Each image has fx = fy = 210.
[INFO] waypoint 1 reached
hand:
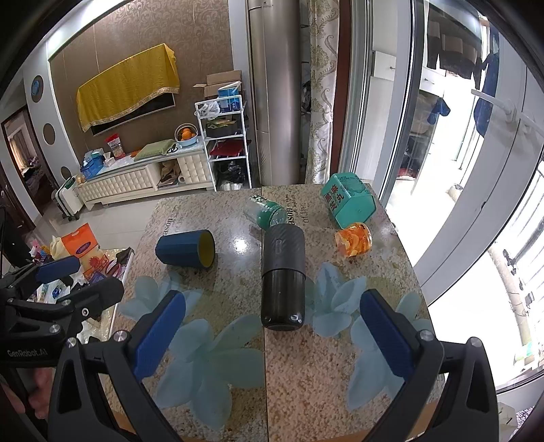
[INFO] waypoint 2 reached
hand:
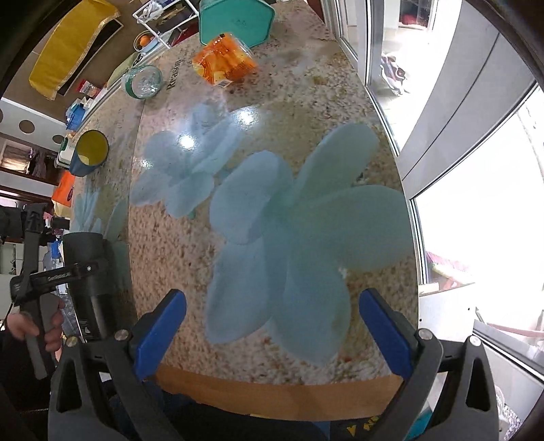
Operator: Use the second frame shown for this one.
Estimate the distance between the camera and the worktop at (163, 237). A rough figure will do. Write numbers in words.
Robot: Twenty-one centimetres
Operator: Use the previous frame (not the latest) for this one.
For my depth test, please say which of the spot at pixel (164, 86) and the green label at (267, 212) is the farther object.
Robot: The spot at pixel (164, 86)
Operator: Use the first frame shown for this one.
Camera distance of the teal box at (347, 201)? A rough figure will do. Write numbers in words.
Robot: Forty centimetres
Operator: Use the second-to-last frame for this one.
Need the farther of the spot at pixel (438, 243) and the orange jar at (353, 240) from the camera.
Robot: The spot at pixel (438, 243)
